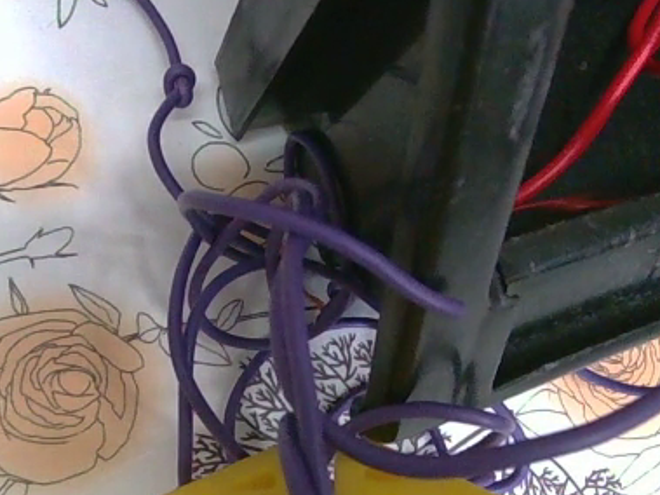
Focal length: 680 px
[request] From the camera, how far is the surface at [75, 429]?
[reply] Around 10.2cm.
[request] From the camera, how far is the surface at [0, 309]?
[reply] Around 10.1cm.
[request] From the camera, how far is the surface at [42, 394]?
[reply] Around 10.1cm.
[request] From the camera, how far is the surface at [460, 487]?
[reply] Around 7.7cm.
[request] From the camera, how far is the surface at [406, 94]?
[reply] Around 7.2cm.
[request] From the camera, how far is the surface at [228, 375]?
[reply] Around 11.1cm.
